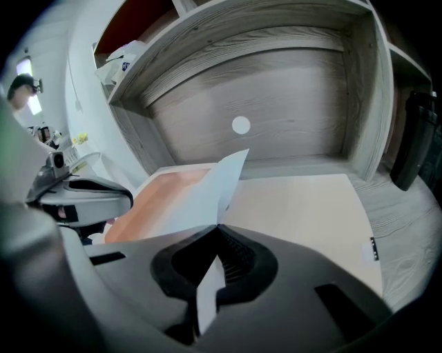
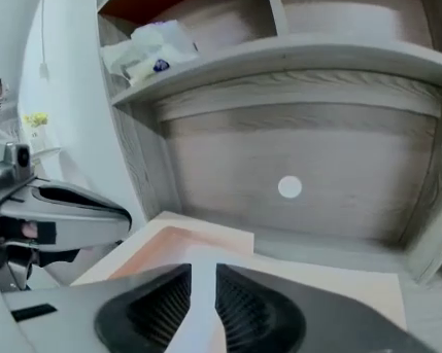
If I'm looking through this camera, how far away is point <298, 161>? ~29 centimeters.
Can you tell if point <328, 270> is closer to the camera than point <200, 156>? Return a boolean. True
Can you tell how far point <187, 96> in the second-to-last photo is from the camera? ~25 centimeters.
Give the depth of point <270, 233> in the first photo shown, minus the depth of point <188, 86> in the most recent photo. -13 centimeters.
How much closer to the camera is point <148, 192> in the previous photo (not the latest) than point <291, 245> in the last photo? 5 centimeters.
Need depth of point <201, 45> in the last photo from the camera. ~27 centimeters.
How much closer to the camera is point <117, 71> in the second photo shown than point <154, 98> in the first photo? 4 centimeters.
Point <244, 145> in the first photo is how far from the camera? ~30 centimeters.
